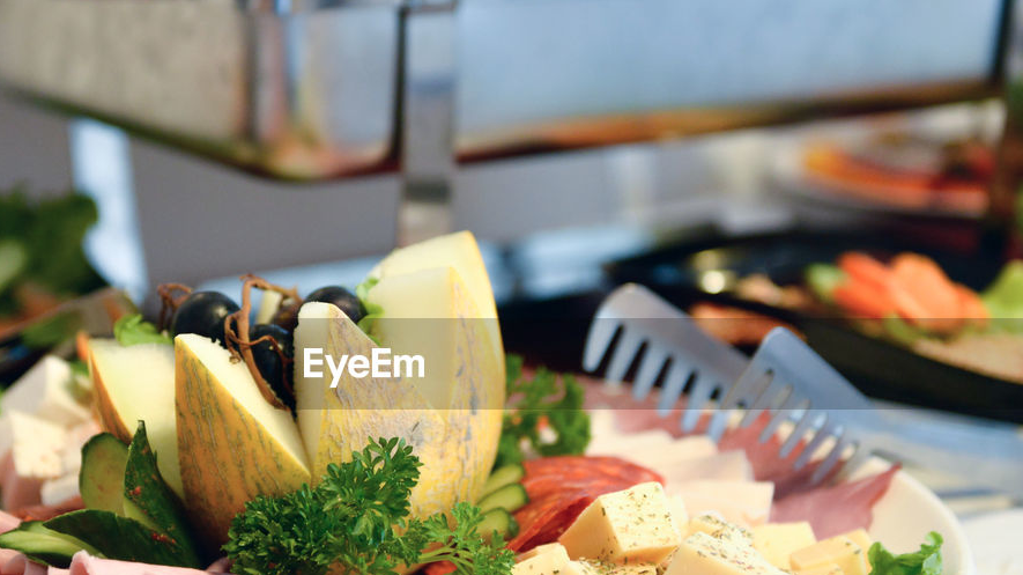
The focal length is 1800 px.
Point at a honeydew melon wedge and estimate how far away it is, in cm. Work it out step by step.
Location: (230, 439)
Edges: (201, 336), (227, 535)
Size in pixels = √((227 − 201)² + (535 − 336)²) = 201 px
Actual size ≈ 6.6 cm
Distance = focal length × actual size ÷ size in pixels = 1800 × 6.6 ÷ 201 = 59.1 cm
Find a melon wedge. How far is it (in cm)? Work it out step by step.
Location: (375, 414)
Edges: (296, 343), (469, 499)
Size in pixels = √((469 − 296)² + (499 − 343)²) = 233 px
Actual size ≈ 7.8 cm
Distance = focal length × actual size ÷ size in pixels = 1800 × 7.8 ÷ 233 = 60.3 cm
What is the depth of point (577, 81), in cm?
90.9
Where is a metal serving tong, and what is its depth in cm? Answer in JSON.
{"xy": [801, 399], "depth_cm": 71.9}
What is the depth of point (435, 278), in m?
0.621
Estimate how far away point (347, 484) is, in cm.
58.5
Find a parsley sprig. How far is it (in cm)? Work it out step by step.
Location: (367, 533)
Edges: (232, 524), (514, 557)
Size in pixels = √((514 − 232)² + (557 − 524)²) = 284 px
Actual size ≈ 9.2 cm
Distance = focal length × actual size ÷ size in pixels = 1800 × 9.2 ÷ 284 = 58.3 cm
